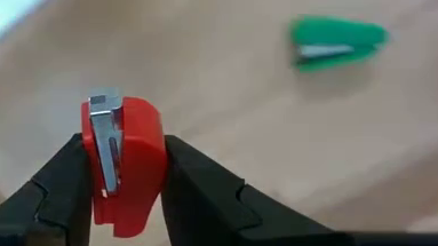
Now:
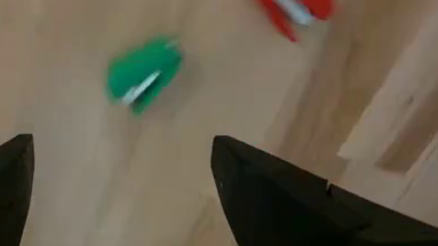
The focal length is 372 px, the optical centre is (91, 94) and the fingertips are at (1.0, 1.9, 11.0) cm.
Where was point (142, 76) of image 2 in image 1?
[335, 40]
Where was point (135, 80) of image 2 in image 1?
[326, 40]
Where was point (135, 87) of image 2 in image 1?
[320, 45]
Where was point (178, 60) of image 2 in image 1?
[373, 48]
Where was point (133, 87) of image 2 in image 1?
[318, 44]
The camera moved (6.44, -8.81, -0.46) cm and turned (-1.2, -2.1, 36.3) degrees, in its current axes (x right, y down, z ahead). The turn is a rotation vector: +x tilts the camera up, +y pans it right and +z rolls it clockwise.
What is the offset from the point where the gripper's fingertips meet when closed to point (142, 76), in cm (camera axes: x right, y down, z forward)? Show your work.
Same point in image 1: (335, 40)
Lens distortion: small
With the camera's turn undone = (335, 40) rotated by (1.2, 2.1, -36.3) degrees = (271, -111)
Parallax in y = -111 - 76 = -187 px
Pixels from centre = -111 - 94 = -205 px
Depth = (focal length * move down - pixels from centre * move ahead) / parallax = (372 * (-8.81) - (-205) * (-0.46)) / (-187) = (-3277.32 - 94.3) / (-187) = -3371.62 / (-187) = 18.0 cm
Right of the camera = (x - centre x) * depth / focal length = (142 - 91) * 18.0 / 372 = 2.5 cm
Down from the camera = (y - centre y) * depth / focal length = (76 - 94) * 18.0 / 372 = -0.9 cm
Offset = (right, down, depth) - fingertips = (2.5, -0.9, 18.0) - (1.0, 1.9, 11.0) = (1.5, -2.8, 7.0) cm
Would the fingertips close on that exact spot? no
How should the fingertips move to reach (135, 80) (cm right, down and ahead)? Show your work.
Same point in image 1: (326, 40)
Lens distortion: small
With the camera's turn undone = (326, 40) rotated by (1.2, 2.1, -36.3) degrees = (263, -105)
Parallax in y = -105 - 80 = -185 px
Pixels from centre = -105 - 94 = -199 px
Depth = (focal length * move down - pixels from centre * move ahead) / parallax = (372 * (-8.81) - (-199) * (-0.46)) / (-185) = (-3277.32 - 91.54) / (-185) = -3368.86 / (-185) = 18.2 cm
Right of the camera = (x - centre x) * depth / focal length = (135 - 91) * 18.2 / 372 = 2.2 cm
Down from the camera = (y - centre y) * depth / focal length = (80 - 94) * 18.2 / 372 = -0.7 cm
Offset = (right, down, depth) - fingertips = (2.2, -0.7, 18.2) - (1.0, 1.9, 11.0) = (1.2, -2.6, 7.2) cm
Would the fingertips close on that exact spot? no
